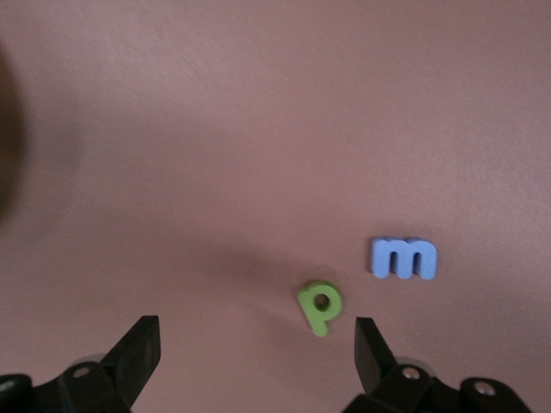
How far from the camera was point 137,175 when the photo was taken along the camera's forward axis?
21.4 centimetres

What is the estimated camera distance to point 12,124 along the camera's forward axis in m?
0.22

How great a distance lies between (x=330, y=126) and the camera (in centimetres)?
19.9

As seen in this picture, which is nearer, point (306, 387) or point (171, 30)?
point (171, 30)

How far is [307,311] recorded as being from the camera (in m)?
0.21

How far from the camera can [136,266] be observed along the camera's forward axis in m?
0.22

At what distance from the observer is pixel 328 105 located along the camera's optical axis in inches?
7.78

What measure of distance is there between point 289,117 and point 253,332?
0.14 metres

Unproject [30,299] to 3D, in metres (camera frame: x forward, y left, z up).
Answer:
(0.234, 0.175, -0.063)

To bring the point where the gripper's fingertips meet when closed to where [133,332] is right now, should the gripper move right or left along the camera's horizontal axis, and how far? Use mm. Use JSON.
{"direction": "left", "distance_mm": 47}

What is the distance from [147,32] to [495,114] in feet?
0.69

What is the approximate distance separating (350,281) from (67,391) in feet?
0.52

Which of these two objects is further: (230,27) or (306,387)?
(306,387)

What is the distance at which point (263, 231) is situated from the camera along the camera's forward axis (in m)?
0.21

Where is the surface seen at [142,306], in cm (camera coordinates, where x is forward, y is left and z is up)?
(22.7, 9.3, -6.6)

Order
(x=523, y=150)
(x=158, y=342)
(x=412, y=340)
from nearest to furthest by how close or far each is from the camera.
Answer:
(x=158, y=342) < (x=523, y=150) < (x=412, y=340)

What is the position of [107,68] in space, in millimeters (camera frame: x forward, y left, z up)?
(206, 106, 88)

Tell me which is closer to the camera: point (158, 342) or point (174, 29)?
point (158, 342)

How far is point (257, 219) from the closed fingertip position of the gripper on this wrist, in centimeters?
7.3

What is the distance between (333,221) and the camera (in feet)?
0.68

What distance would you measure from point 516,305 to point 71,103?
30.7 centimetres

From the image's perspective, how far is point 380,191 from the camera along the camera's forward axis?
0.20m

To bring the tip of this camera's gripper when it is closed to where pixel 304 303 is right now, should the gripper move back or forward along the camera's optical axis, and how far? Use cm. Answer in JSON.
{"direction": "forward", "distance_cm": 4.4}

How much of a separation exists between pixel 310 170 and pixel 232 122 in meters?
0.06

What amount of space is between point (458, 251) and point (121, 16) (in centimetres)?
25.0

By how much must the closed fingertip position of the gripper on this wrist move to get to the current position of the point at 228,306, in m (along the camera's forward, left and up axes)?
(0.057, 0.023, -0.002)

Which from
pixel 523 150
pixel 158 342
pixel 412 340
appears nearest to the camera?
pixel 158 342
